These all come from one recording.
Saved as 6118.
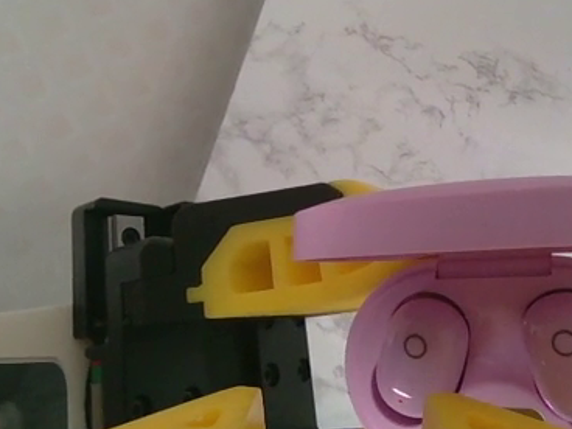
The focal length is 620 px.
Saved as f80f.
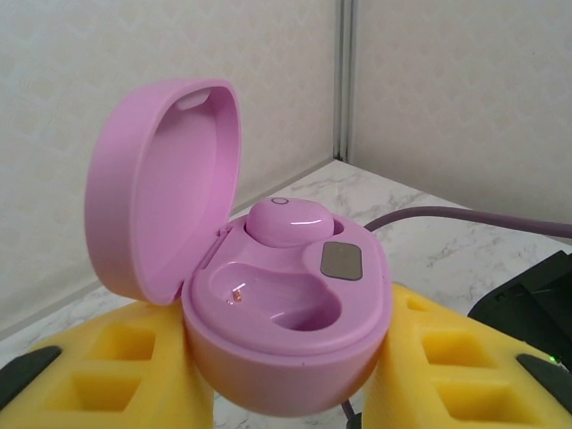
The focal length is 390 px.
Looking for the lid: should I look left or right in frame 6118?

right

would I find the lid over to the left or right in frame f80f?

left

